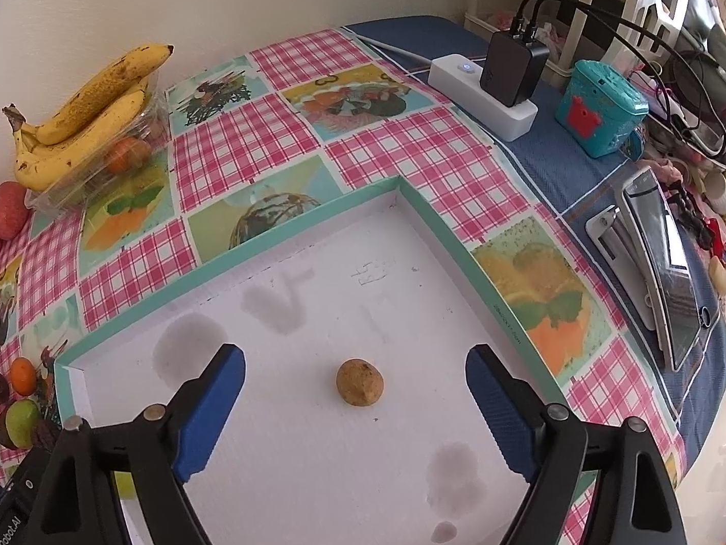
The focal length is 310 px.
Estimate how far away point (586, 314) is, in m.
0.17
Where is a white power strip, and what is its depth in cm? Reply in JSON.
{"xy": [483, 99], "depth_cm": 23.4}
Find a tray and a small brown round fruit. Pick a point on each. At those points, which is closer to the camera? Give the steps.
Tray: at (304, 240), depth ~ 19.0 cm
Small brown round fruit: at (360, 383), depth ~ 14.3 cm
Depths: 14.3 < 19.0
Closer to the camera: small brown round fruit
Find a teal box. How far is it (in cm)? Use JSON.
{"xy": [603, 114], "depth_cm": 19.8}
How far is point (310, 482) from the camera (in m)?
0.14
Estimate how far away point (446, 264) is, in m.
0.18
